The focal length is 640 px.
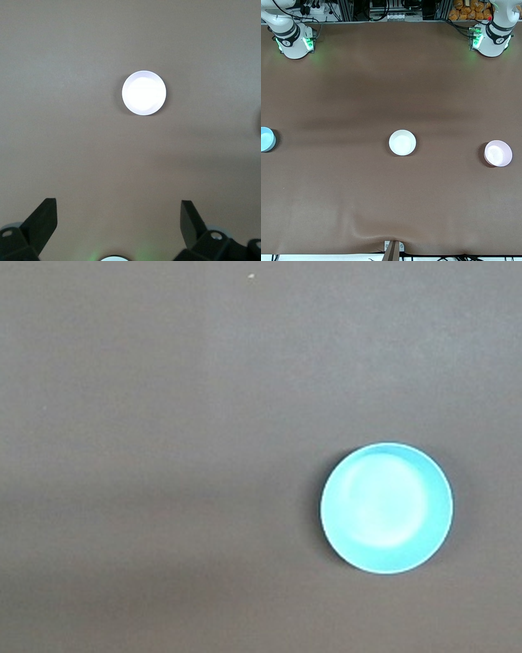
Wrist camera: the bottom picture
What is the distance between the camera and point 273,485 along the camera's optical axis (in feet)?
2.03

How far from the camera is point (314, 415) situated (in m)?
0.61

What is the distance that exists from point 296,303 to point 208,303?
0.270ft

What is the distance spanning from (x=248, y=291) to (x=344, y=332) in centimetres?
9.8

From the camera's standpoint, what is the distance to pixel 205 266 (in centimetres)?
60.4

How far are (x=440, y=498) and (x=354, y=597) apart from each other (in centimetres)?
13.1

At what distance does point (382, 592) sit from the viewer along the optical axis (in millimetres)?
623

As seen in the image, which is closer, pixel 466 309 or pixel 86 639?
pixel 466 309

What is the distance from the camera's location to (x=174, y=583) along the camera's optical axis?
2.068 feet

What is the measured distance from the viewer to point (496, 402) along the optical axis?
0.60 meters

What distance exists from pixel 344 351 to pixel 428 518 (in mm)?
176

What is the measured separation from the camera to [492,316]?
1.951ft

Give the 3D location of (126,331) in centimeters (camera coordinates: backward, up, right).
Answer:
(-61.3, 11.8, -12.6)

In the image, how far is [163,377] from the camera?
61.5cm

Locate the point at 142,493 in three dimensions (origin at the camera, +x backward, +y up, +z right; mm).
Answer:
(-625, -35, -114)

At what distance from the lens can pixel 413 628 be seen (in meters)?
0.62

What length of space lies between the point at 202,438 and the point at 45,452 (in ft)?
0.50

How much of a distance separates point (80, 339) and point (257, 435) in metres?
0.19

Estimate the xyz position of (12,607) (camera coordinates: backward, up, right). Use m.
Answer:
(-0.640, -0.150, -0.246)
